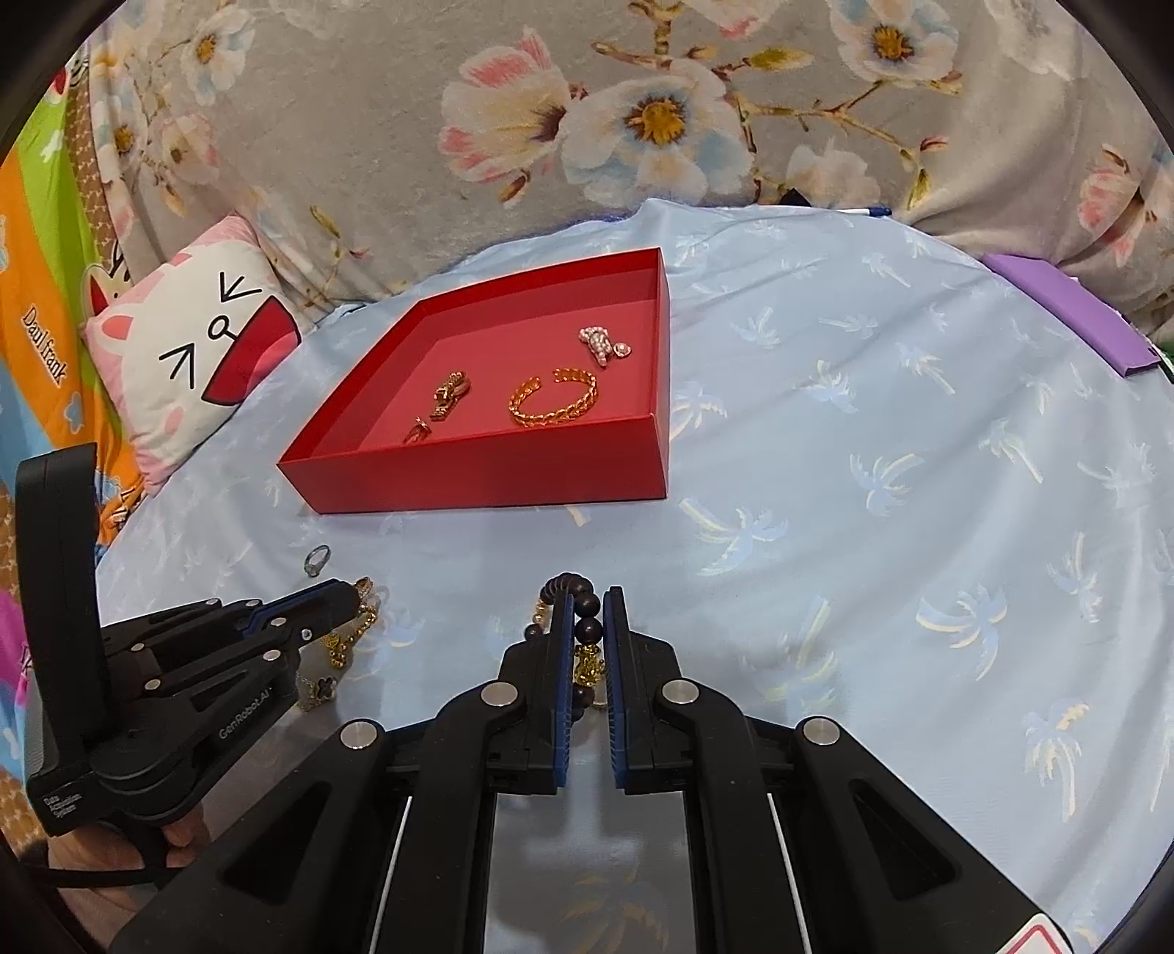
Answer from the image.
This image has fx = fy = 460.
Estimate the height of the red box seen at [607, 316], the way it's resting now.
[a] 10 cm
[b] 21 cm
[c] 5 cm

c

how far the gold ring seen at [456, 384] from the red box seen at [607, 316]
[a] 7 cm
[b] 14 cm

b

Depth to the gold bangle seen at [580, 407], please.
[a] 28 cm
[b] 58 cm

a

